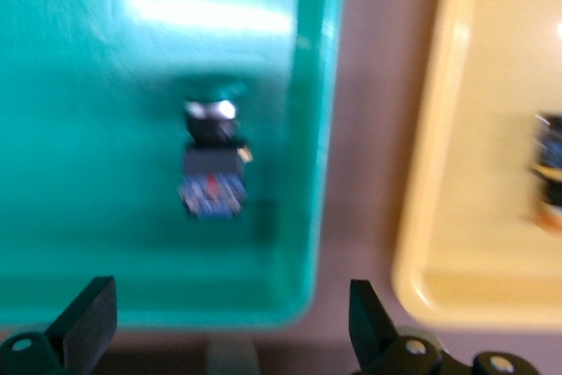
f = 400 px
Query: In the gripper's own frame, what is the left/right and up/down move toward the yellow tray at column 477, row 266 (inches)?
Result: right 6.5; down 1.6
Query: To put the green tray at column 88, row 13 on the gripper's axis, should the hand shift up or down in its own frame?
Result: up
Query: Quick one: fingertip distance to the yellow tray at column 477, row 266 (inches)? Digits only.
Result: 8.1
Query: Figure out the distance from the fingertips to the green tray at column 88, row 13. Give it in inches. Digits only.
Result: 6.8
